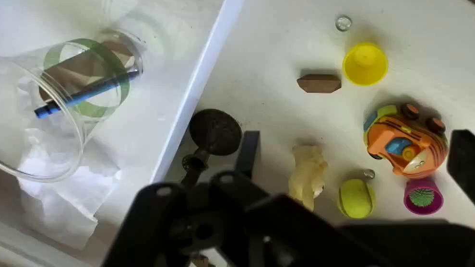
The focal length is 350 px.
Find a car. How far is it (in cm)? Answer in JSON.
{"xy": [409, 143], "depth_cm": 48.0}
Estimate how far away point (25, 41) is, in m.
0.576
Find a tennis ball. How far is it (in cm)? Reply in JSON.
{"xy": [357, 196], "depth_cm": 55.0}
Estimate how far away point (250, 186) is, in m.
0.113
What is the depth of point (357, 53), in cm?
47.8
